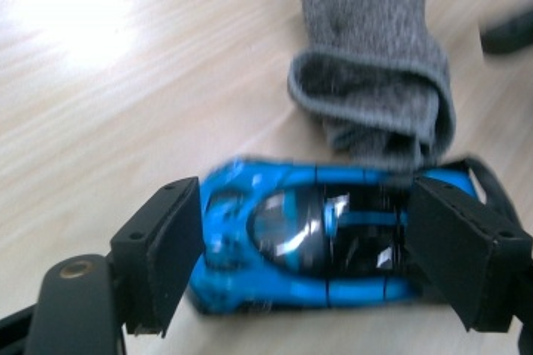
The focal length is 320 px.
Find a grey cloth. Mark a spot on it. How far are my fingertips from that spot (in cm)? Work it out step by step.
Where the fingertips would meet: pixel (301, 199), depth ~ 11.4 cm
Grey cloth: pixel (369, 76), depth ~ 16.9 cm
Ahead = object depth - fingertip depth = 16.9 - 11.4 = 5.5 cm
Right of the fingertips ~ 4.0 cm
Down from the fingertips ~ -6.1 cm
Straight-line distance = sqrt(ahead**2 + right**2 + down**2) = sqrt(5.5**2 + 4.0**2 + (-6.1)**2) = 9.1 cm
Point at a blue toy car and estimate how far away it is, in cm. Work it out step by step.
Location: (305, 222)
Edge pixels: (298, 164), (305, 306)
Apparent span = sqrt((305 - 298)**2 + (306 - 164)**2) = 142 px
Actual span ~ 6.1 cm
Depth = focal length * actual span / apparent span = 320 * 6.1 / 142 = 13.7 cm
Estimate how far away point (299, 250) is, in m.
0.131
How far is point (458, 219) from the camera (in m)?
0.071
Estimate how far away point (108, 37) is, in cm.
20.1
